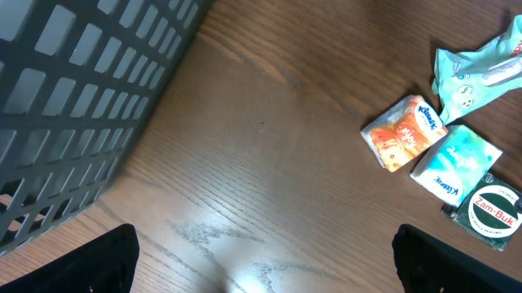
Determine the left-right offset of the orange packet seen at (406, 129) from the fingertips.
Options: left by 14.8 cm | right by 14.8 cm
right by 14.8 cm
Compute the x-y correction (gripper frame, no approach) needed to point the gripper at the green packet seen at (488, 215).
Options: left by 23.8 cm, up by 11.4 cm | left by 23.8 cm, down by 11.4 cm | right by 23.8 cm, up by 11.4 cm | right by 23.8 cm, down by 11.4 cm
right by 23.8 cm, down by 11.4 cm
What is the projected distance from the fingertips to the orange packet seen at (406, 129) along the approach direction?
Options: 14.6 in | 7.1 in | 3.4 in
7.1 in
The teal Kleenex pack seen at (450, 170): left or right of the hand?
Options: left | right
right
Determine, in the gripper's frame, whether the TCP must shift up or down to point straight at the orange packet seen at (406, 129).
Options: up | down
down
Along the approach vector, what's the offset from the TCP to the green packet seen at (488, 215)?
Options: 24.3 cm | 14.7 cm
14.7 cm
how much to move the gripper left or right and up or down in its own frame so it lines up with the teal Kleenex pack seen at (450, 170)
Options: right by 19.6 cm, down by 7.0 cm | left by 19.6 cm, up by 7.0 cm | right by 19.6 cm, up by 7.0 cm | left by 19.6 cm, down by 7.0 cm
right by 19.6 cm, down by 7.0 cm
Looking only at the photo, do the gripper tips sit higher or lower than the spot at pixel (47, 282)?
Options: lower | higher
higher
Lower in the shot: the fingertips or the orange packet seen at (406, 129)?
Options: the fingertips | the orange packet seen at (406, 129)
the fingertips
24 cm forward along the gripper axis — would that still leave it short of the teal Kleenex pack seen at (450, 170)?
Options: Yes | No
No
